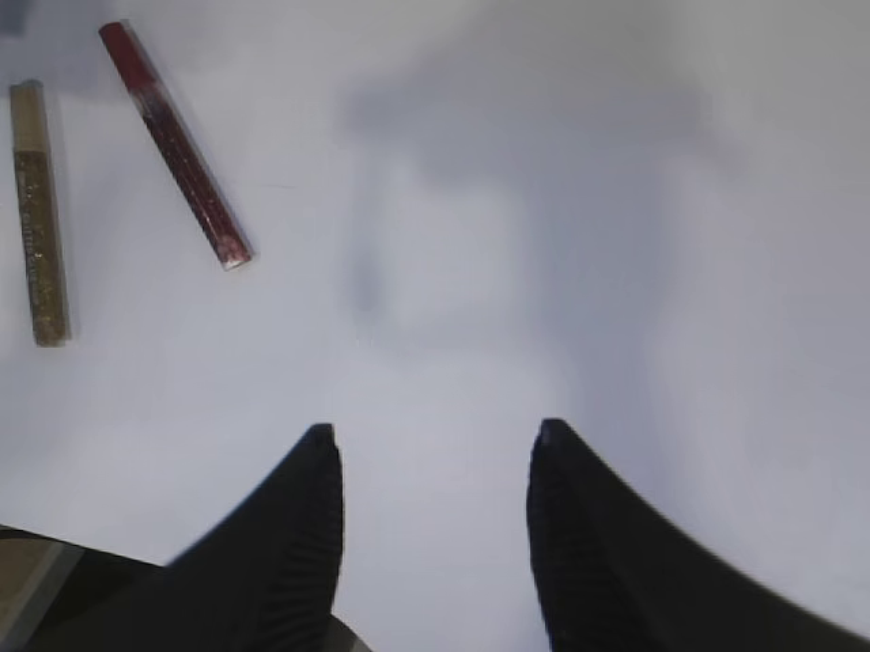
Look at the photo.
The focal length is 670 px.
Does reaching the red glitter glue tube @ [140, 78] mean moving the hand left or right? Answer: Left, no doubt.
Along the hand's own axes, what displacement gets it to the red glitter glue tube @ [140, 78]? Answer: Shift 5.3 inches left, 1.5 inches up and 9.6 inches forward.
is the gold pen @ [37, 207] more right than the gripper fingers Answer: No
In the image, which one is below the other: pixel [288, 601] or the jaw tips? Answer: In the image, pixel [288, 601] is below the jaw tips.
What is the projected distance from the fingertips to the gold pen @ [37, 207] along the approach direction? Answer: Something like 9.0 inches.
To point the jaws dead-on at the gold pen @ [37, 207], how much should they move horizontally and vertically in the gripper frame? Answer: The sideways and vertical offset from the gripper's axis to the gold pen @ [37, 207] is 7.5 inches left and 0.9 inches down.
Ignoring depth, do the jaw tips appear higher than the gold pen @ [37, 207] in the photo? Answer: No.
